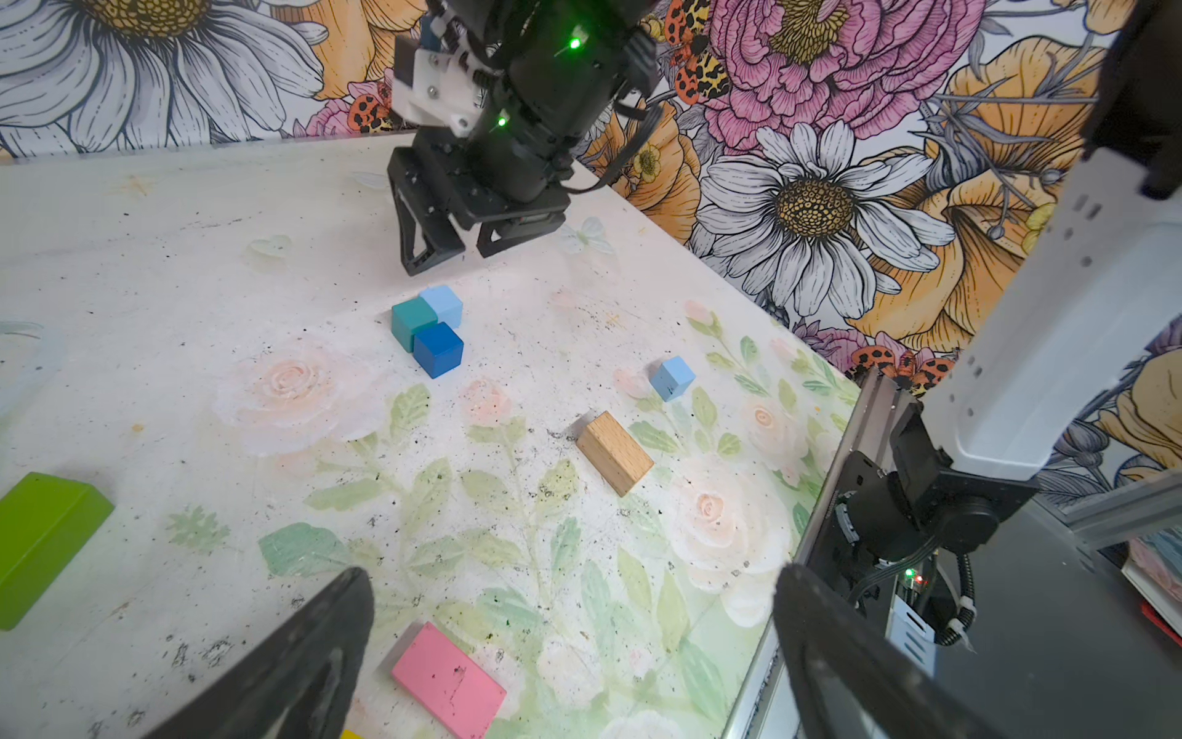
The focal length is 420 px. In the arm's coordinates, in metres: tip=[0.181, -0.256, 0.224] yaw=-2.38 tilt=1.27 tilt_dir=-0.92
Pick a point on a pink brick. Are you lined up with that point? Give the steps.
Pink brick: pixel (447, 682)
Going straight down, the gripper lands at: (459, 717)
Offset right in the picture: about -0.009 m
Offset up in the picture: about 0.014 m
Picture right, in the arm's axes = (cos(yaw), sin(yaw)) = (cos(-2.38), sin(-2.38)) = (-0.724, -0.690)
Picture up, in the arm's axes = (-sin(yaw), cos(yaw)) = (0.690, -0.724)
Move = offset right * picture right + offset up * picture up = -0.009 * (-0.724, -0.690) + 0.014 * (0.690, -0.724) = (0.016, -0.004) m
Target = tip + move = (0.181, -0.256) + (0.016, -0.004) = (0.197, -0.260) m
Length of the move = sqrt(0.016^2 + (-0.004)^2) = 0.016 m
Lined up (within 0.02 m)? 0.016 < 0.02, so yes
